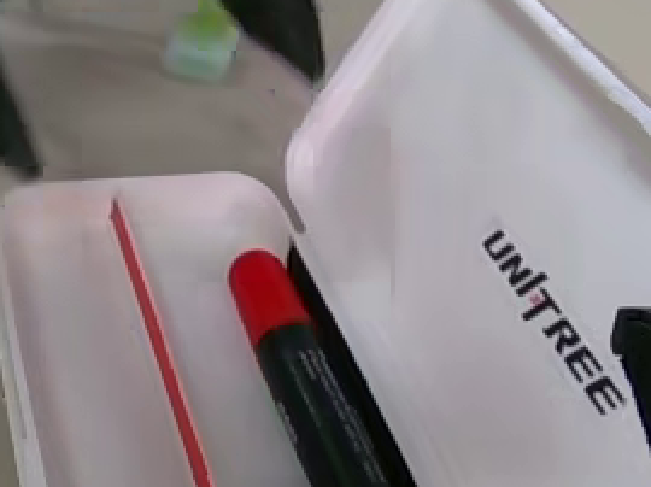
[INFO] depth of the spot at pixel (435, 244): 9.5 inches
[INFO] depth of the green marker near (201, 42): 14.4 inches
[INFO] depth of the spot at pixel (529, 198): 8.7 inches
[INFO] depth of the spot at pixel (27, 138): 8.2 inches
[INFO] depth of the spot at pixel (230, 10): 10.9 inches
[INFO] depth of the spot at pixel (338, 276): 10.4 inches
